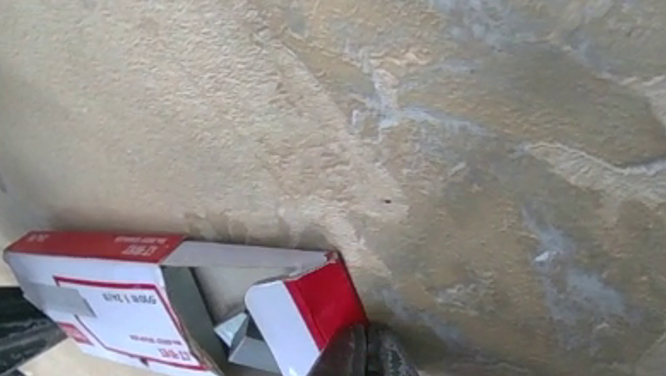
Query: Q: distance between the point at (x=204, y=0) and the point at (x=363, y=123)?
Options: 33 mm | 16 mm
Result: 33 mm
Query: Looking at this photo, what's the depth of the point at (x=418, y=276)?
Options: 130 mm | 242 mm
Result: 130 mm
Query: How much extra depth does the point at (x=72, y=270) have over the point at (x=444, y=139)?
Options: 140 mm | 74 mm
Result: 74 mm
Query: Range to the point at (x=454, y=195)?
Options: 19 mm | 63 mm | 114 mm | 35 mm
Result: 114 mm
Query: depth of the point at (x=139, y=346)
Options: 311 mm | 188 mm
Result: 188 mm
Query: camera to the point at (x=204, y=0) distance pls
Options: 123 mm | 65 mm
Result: 123 mm
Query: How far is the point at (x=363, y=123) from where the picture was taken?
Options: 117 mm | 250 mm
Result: 117 mm
